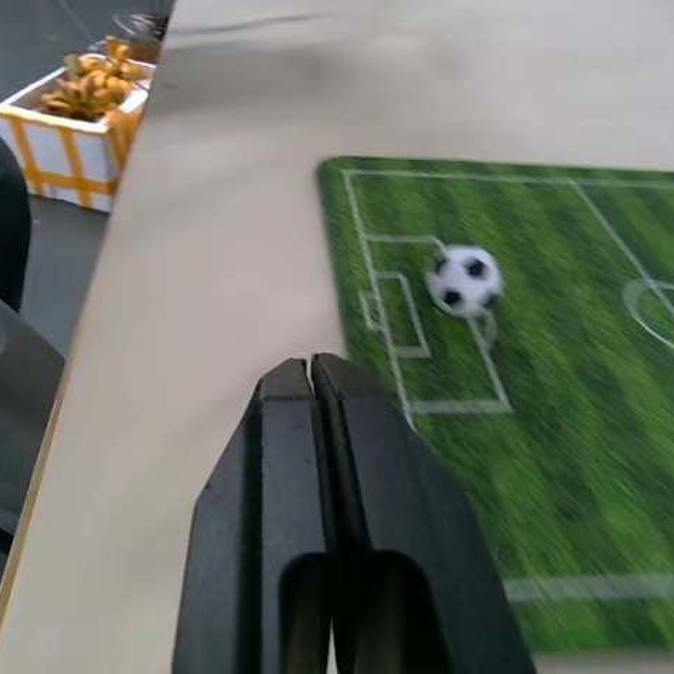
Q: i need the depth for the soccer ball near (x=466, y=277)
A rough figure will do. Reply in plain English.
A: The camera sees the soccer ball near (x=466, y=277) at a depth of 0.18 m.
